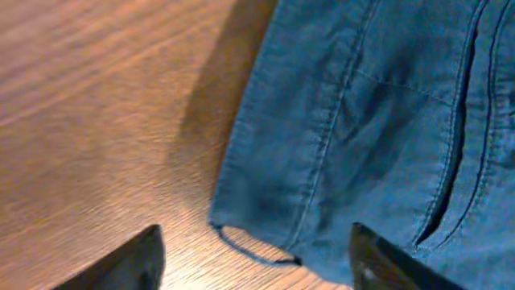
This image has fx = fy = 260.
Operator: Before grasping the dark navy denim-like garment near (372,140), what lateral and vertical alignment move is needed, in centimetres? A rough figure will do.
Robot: right 6 centimetres, up 1 centimetre
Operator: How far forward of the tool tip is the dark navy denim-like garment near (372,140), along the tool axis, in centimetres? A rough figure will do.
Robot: 6 centimetres
